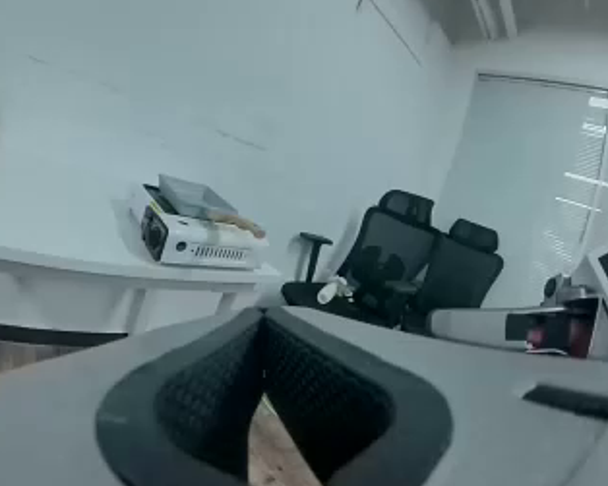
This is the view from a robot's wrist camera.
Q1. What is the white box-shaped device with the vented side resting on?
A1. a white table

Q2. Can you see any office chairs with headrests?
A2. yes, two black ones

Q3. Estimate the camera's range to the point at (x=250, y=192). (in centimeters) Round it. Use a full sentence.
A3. As far as I can tell, the point at (x=250, y=192) is 143 centimeters from the camera.

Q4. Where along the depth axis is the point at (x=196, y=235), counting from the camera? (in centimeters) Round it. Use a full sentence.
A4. The point at (x=196, y=235) has a depth from the camera of 58 centimeters.

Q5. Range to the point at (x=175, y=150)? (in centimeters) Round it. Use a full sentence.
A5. The camera sees the point at (x=175, y=150) at a depth of 107 centimeters.

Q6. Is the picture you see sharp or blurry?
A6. blurry

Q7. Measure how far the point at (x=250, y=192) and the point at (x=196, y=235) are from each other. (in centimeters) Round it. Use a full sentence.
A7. Taking depth into account, the point at (x=250, y=192) and the point at (x=196, y=235) are 88 centimeters apart.

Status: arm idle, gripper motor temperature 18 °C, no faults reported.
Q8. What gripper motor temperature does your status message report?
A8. 18 °C

